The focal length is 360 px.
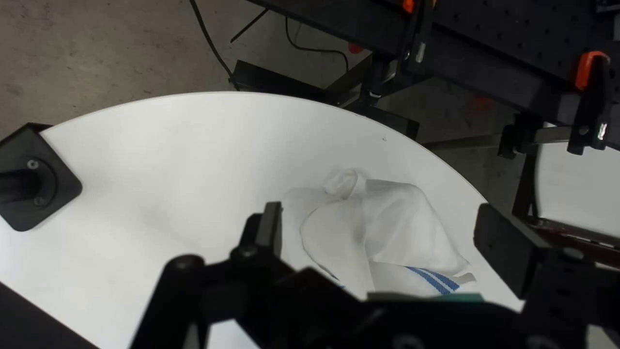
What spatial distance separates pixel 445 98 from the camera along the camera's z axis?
1216mm

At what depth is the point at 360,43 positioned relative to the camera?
1.188 ft

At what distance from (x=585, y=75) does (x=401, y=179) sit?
0.213m

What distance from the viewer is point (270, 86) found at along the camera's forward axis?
1218 mm

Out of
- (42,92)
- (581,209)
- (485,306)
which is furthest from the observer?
(42,92)

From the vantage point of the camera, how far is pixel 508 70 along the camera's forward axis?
0.375 m

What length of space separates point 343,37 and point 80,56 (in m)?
1.081

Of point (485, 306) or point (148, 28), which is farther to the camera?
point (148, 28)

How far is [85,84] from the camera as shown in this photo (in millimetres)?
1113

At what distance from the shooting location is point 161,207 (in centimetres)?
39.0

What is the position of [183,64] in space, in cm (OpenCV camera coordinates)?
(-41.6, -36.5, 116.8)

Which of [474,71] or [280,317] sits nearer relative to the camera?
[280,317]

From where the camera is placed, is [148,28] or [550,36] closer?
[550,36]

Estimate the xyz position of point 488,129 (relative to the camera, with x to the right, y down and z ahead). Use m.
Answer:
(0.620, -0.159, 1.234)

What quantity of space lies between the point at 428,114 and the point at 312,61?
444mm

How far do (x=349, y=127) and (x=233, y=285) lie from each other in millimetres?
336

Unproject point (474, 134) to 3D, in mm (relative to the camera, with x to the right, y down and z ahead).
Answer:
(566, -142, 1224)

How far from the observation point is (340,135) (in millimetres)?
425

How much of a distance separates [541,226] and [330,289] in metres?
0.905

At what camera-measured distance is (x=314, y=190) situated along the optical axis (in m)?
0.421

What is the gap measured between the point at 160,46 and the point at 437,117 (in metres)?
0.948

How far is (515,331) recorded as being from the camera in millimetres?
77

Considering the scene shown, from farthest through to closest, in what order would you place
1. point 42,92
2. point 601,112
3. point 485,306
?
point 42,92 > point 601,112 > point 485,306
